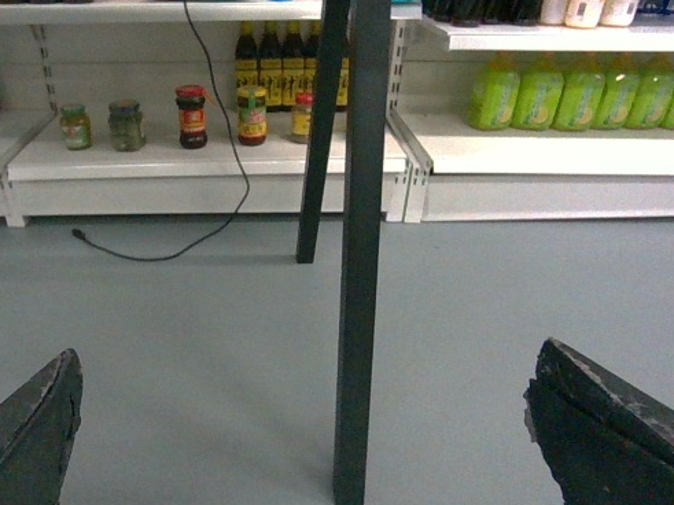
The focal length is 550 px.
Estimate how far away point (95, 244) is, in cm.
126.2
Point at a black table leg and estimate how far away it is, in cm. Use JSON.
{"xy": [371, 15], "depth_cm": 51.4}
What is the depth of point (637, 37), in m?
1.147
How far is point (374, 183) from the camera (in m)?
0.591
